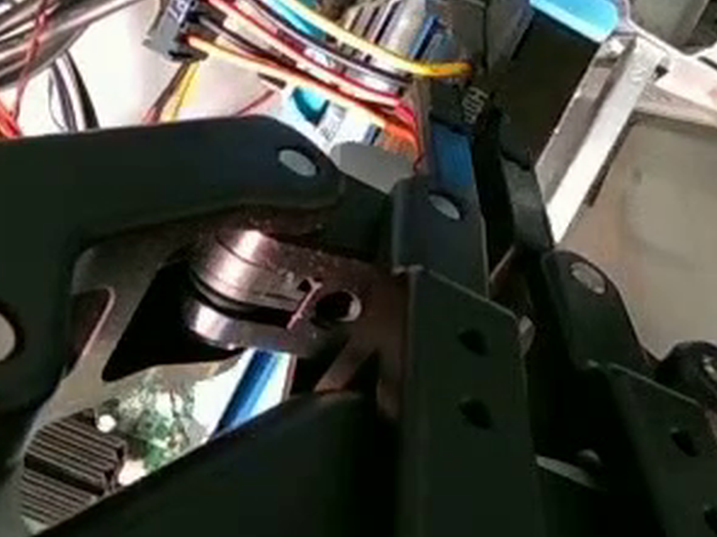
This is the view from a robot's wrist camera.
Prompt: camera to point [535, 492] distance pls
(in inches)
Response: About 3.1 inches.

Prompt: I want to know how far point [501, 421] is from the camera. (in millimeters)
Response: About 85 millimeters.

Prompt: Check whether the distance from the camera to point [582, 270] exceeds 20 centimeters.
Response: No.

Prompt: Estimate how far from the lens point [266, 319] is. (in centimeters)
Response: About 11.2 centimeters.

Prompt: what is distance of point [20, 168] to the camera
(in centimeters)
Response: About 8.8 centimeters.

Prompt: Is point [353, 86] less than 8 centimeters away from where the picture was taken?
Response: No.

